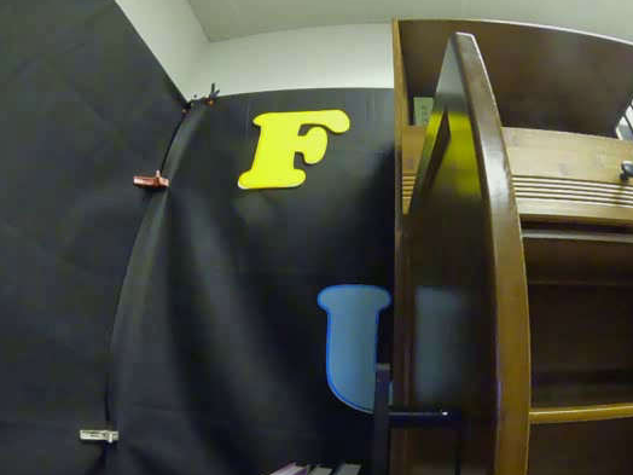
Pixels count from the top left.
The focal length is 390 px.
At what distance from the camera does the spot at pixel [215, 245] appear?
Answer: Estimated at 94.6 centimetres.
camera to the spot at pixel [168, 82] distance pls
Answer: Roughly 111.6 centimetres from the viewpoint.
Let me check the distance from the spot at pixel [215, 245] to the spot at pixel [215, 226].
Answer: Roughly 6.3 centimetres.
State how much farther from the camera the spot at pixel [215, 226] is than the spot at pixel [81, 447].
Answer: 39.7 centimetres more distance.
